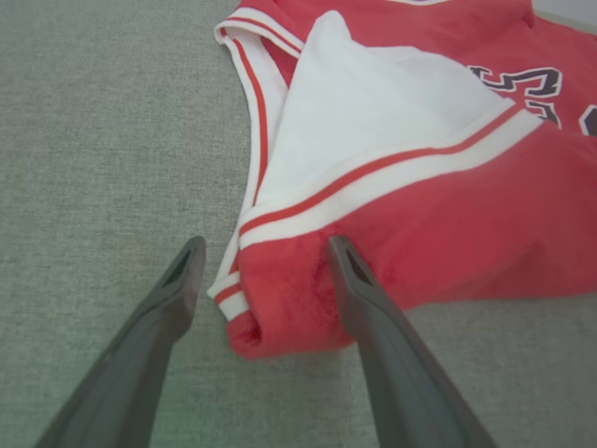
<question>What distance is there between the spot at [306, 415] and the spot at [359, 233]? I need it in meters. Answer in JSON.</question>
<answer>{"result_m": 0.066}</answer>
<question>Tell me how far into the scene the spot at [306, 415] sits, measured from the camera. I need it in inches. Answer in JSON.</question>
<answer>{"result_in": 4.0}</answer>
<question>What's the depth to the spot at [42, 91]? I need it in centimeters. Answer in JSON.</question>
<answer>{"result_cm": 13.3}</answer>
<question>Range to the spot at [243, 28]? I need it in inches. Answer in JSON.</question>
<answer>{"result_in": 6.6}</answer>
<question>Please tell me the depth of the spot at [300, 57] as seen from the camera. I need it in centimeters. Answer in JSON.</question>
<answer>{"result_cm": 15.9}</answer>
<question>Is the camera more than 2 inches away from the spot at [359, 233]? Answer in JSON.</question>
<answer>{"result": true}</answer>
